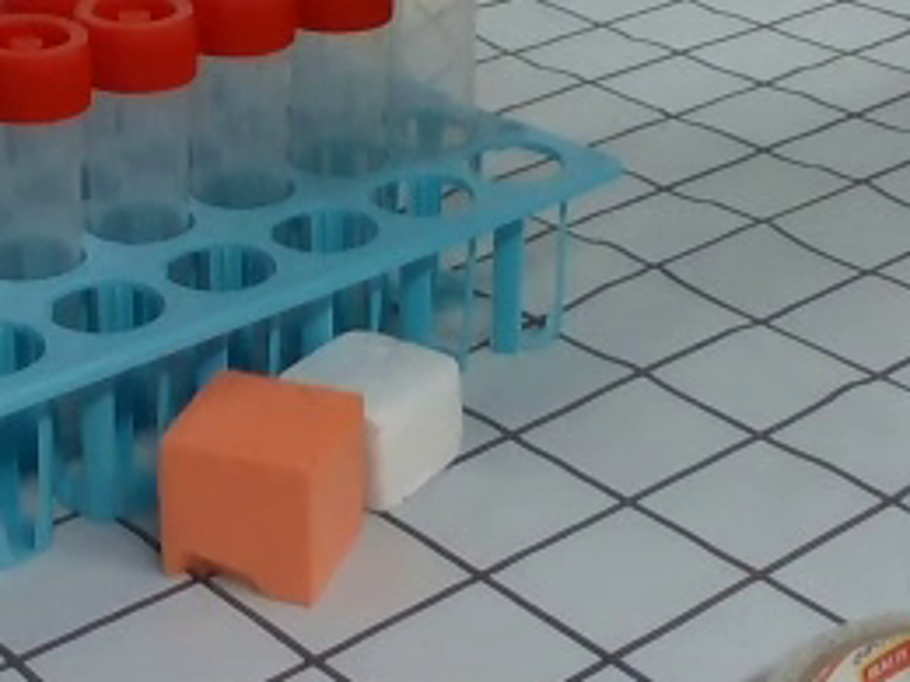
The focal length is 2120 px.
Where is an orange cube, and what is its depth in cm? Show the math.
Location: (260, 470)
Edges: (157, 466), (360, 505)
Size in the image = sqrt((360 - 157)**2 + (505 - 466)**2) = 207 px
True size ~ 4.8 cm
Distance = focal length * true size / size in the image = 2120 * 4.8 / 207 = 49.2 cm
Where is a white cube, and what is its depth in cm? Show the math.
Location: (407, 382)
Edges: (348, 334), (438, 472)
Size in the image = sqrt((438 - 348)**2 + (472 - 334)**2) = 165 px
True size ~ 4.1 cm
Distance = focal length * true size / size in the image = 2120 * 4.1 / 165 = 52.7 cm
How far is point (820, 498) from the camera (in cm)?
51.9
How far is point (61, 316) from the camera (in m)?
0.50
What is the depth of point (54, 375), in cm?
47.2
